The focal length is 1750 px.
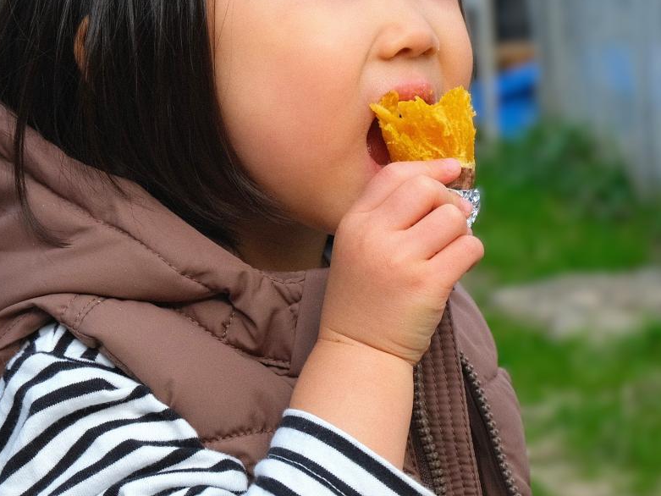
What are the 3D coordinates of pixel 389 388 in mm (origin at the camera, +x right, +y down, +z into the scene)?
(44, 105, 1313)

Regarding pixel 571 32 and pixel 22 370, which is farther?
pixel 571 32

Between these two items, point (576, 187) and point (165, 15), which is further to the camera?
point (576, 187)

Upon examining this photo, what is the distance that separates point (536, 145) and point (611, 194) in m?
1.03

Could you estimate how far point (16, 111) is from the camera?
4.99 feet

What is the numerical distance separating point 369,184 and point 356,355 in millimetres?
159

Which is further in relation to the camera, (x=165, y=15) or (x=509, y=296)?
(x=509, y=296)

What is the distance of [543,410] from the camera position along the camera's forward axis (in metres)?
4.88

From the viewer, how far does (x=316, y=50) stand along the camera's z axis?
1.41 meters

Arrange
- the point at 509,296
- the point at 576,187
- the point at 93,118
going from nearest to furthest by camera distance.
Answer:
the point at 93,118
the point at 509,296
the point at 576,187

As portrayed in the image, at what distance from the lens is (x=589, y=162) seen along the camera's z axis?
841 cm

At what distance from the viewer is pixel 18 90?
1552mm

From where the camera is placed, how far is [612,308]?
5.93m

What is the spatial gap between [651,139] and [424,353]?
656 cm

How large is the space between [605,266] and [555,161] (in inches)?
75.7

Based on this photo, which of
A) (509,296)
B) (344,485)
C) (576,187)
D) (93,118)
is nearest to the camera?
(344,485)

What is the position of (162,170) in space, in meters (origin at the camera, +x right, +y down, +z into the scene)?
(-0.14, -0.07, 1.49)

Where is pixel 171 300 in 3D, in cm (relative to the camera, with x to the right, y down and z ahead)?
(-13, 4, 140)

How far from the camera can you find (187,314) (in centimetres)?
142

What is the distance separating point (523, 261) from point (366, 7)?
18.2ft

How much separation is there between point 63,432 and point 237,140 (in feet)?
0.97

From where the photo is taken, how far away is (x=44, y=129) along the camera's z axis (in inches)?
60.0

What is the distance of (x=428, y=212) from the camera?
1.34 metres
